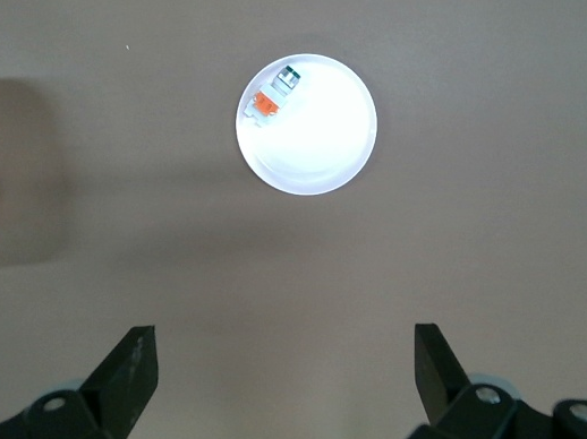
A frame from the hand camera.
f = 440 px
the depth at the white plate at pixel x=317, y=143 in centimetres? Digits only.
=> 59.5
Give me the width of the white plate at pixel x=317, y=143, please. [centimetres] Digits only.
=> 18.6
